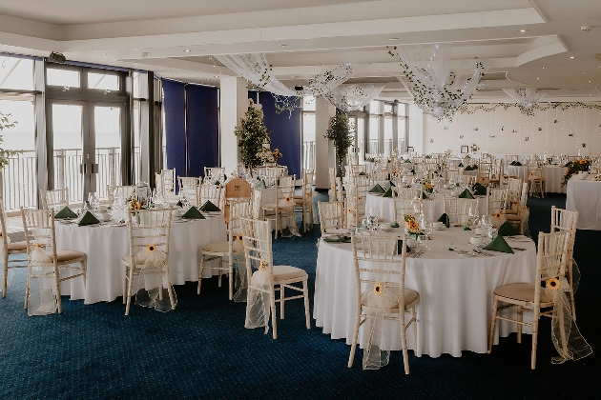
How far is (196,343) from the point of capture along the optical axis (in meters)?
5.27

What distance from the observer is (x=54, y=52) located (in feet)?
31.3

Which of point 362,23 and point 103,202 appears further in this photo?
point 103,202

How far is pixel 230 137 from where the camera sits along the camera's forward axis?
1423 cm

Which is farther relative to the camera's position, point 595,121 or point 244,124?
point 595,121

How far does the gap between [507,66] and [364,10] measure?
5.50 metres

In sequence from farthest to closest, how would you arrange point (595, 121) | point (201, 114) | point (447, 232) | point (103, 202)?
point (595, 121)
point (201, 114)
point (103, 202)
point (447, 232)

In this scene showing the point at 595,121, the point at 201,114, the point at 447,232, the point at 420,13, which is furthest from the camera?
the point at 595,121

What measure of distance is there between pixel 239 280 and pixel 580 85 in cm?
1218

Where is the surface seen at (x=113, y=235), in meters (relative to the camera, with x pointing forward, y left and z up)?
(6.53, 2.01, -0.39)

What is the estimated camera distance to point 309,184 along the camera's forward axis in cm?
1205

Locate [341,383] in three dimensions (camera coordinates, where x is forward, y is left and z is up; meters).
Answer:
(4.42, -0.30, -1.34)

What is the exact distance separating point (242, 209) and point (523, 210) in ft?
17.2

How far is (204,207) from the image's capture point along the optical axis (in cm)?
756

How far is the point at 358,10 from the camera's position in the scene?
25.7ft

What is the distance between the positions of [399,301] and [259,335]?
1495 mm

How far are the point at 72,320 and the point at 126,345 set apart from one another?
1.01 meters

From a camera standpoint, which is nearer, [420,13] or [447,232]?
[447,232]

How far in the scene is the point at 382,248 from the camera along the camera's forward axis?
16.5 feet

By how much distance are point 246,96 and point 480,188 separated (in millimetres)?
6886

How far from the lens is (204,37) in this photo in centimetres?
870

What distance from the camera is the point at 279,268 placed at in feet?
18.9

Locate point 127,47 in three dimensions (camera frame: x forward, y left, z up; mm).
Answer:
(9250, 2648, 2342)
